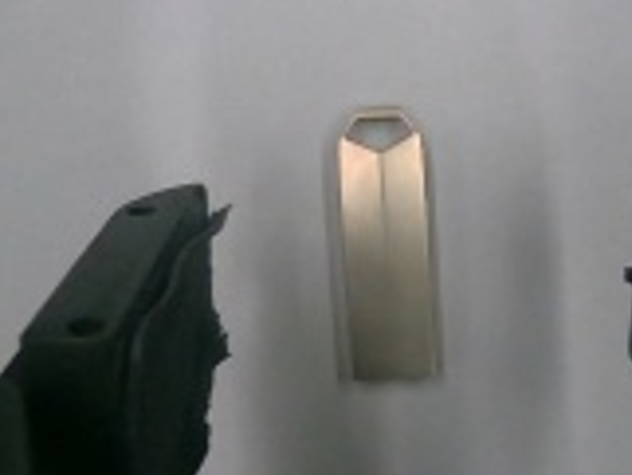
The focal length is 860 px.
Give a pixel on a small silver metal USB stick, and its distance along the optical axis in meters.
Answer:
[390,245], 0.122 meters

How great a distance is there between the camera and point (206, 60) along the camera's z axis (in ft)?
0.41

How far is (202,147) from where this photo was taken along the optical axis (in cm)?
12.6

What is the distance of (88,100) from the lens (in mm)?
126

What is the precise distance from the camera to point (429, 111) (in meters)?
0.12

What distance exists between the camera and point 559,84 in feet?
0.40

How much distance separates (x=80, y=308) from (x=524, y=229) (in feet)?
0.24

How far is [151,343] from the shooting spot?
0.07m

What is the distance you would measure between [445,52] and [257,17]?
0.03 meters

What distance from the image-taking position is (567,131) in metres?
0.12

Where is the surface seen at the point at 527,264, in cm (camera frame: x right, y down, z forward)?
(3.1, 0.4, 12.4)

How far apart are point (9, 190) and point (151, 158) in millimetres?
22

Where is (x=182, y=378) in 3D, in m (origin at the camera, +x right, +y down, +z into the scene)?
(-0.013, 0.013, 0.083)

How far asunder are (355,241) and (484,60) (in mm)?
32

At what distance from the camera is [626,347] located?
0.12 metres
